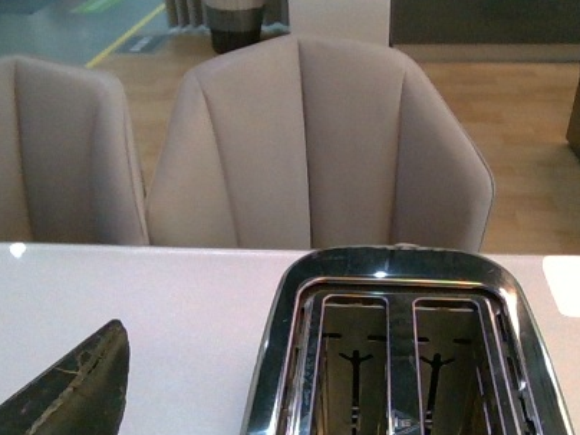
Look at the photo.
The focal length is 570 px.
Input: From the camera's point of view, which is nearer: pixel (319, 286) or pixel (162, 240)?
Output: pixel (319, 286)
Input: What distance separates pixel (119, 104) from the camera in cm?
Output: approximately 80.9cm
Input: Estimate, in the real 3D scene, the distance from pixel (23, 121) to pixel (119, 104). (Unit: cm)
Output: approximately 15.9cm
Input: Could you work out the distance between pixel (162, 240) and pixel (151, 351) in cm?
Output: approximately 22.6cm
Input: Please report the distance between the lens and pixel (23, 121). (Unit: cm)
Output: approximately 85.0cm
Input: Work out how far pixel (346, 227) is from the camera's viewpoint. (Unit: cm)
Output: approximately 93.1cm
